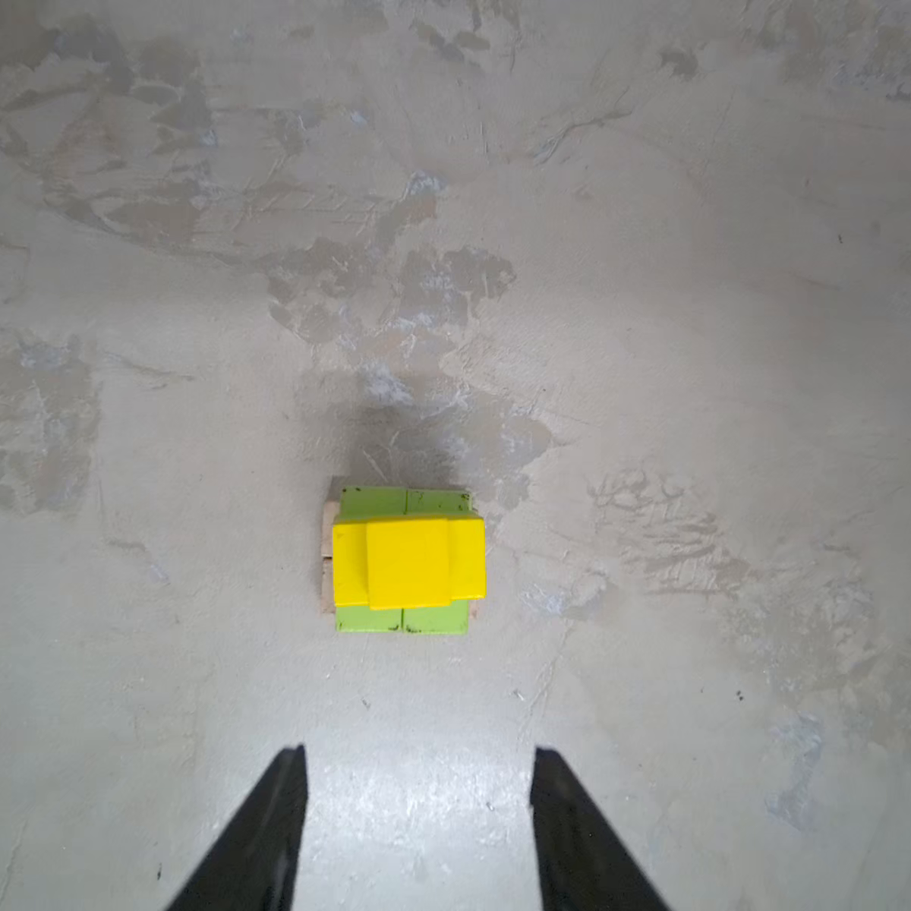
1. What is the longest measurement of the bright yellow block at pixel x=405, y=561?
5.9 cm
